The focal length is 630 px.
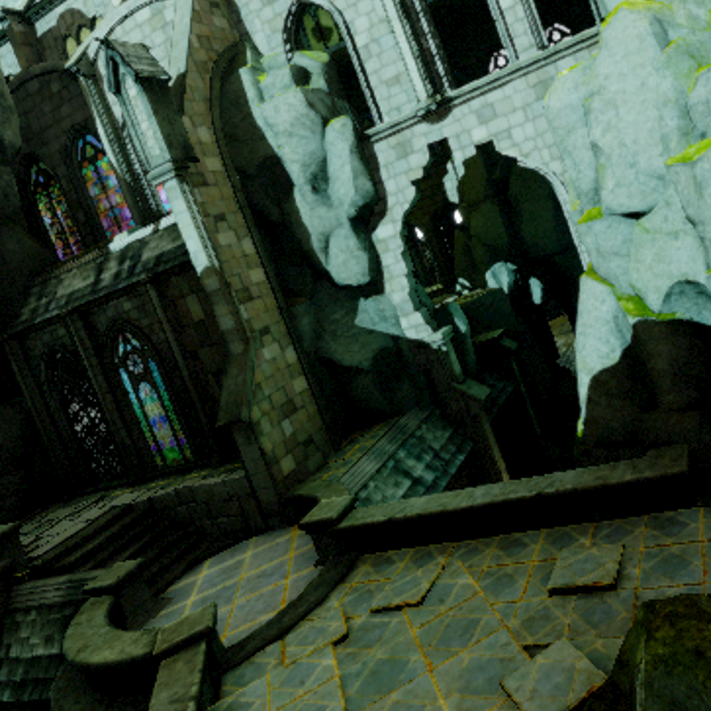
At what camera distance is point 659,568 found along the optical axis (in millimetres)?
9224

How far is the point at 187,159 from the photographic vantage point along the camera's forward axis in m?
16.7

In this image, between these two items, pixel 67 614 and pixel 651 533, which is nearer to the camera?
pixel 651 533

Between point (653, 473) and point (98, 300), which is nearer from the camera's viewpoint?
point (653, 473)

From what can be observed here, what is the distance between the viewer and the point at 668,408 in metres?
10.7

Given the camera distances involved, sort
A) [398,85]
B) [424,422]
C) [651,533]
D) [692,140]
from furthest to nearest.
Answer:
1. [424,422]
2. [398,85]
3. [651,533]
4. [692,140]

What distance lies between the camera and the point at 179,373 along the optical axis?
19351mm

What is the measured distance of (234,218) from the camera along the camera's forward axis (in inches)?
700

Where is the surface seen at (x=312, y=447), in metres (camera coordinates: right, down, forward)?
(-1.04, 2.38, 18.47)

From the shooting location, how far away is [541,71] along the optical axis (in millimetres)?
15171

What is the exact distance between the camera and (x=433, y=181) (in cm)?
3451

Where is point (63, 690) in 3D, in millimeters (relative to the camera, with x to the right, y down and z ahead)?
(-5242, 6047, 14046)

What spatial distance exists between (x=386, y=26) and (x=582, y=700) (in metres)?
16.6

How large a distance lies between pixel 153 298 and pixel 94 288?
8.97 feet

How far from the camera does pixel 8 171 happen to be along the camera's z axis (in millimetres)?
22836

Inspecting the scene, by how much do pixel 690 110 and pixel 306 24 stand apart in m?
31.2

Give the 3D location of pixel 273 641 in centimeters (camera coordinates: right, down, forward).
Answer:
(-128, 482, 1228)

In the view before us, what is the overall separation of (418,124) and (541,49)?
13.4 feet

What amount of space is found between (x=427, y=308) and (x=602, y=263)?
9.62 m

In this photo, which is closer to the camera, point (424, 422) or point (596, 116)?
point (596, 116)

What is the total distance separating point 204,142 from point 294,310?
17.4ft

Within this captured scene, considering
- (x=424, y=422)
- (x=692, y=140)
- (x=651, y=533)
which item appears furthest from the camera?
(x=424, y=422)

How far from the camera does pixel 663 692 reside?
469cm
